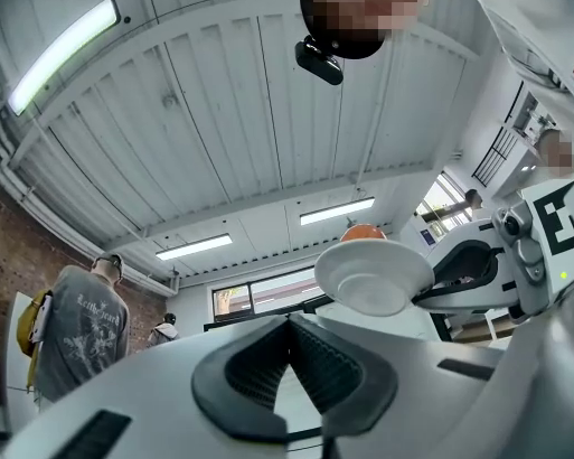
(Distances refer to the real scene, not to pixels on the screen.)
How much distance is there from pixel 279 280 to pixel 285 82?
3.402 metres

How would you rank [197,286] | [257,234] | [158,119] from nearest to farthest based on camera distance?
[158,119]
[257,234]
[197,286]

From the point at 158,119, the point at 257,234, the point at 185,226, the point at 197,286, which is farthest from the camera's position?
the point at 197,286

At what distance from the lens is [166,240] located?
2.344 meters

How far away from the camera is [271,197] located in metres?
2.130

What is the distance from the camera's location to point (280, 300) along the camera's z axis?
3.388m

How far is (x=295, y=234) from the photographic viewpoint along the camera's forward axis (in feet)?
10.361

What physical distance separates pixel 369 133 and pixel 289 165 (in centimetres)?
103.5

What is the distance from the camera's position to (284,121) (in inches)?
59.47

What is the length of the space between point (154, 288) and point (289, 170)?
331.3 cm

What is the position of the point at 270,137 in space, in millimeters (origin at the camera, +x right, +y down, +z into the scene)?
(-170, -947, 1611)

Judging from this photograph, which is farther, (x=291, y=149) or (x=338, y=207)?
(x=338, y=207)

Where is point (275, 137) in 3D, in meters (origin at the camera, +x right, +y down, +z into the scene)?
(-0.114, -0.953, 1.625)

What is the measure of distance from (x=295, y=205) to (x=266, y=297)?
2112mm

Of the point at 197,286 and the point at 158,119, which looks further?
the point at 197,286

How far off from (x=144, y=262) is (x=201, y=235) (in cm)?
144.9

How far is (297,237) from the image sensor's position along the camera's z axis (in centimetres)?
326.9

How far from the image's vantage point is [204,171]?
1.715 m

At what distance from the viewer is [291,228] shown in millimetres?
2975

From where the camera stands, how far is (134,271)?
7.102 feet

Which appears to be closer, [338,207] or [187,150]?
[187,150]

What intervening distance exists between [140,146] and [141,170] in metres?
0.294

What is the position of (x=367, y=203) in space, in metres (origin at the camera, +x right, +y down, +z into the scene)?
(1.159, -0.384, 2.299)
